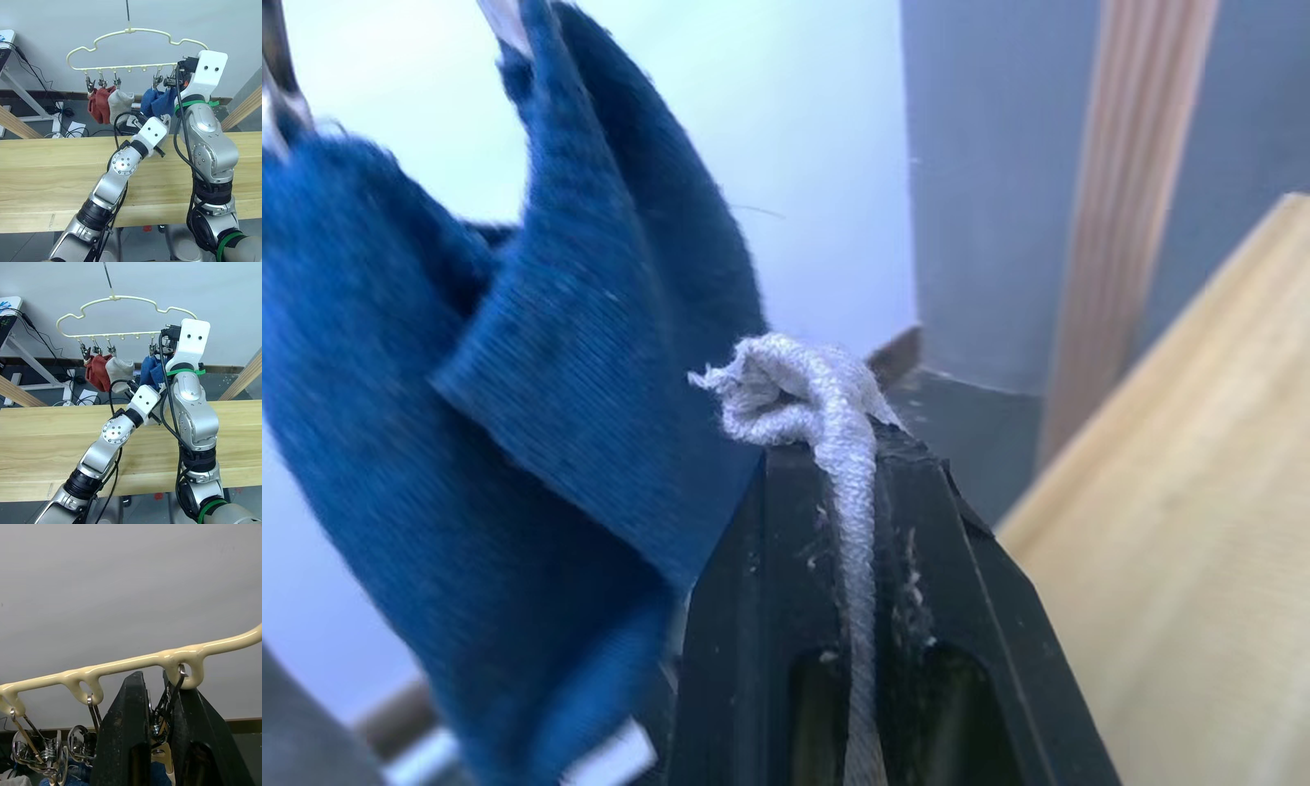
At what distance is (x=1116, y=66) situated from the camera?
0.29 metres

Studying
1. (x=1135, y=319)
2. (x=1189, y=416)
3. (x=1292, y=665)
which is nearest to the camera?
(x=1292, y=665)

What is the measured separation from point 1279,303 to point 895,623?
32.3 centimetres

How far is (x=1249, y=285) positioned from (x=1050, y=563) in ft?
0.65

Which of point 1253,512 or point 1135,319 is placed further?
point 1135,319

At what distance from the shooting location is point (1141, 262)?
1.126 ft

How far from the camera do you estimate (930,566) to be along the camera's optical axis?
2.48 inches

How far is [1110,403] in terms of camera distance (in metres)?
0.26

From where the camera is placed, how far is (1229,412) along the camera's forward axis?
9.82 inches

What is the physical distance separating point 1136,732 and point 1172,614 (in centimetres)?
3.8

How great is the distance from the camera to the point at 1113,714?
0.18 m

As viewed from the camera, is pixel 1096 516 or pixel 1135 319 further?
pixel 1135 319

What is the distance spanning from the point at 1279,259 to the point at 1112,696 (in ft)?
0.84

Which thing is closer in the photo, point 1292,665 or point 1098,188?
point 1292,665

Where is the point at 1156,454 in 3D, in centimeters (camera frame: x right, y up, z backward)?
(14.2, -2.4, -24.0)

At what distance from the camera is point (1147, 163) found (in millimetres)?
313

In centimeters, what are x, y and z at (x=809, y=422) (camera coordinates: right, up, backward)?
(0.4, -0.4, -8.2)

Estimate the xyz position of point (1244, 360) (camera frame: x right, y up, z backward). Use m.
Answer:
(0.197, 0.012, -0.268)

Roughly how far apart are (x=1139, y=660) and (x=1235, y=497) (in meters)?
0.07

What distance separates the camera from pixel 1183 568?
204 millimetres

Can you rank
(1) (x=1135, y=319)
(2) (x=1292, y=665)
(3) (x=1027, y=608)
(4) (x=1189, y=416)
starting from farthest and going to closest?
(1) (x=1135, y=319) → (4) (x=1189, y=416) → (2) (x=1292, y=665) → (3) (x=1027, y=608)

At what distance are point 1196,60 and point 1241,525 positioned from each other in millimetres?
198

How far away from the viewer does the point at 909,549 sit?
0.06m
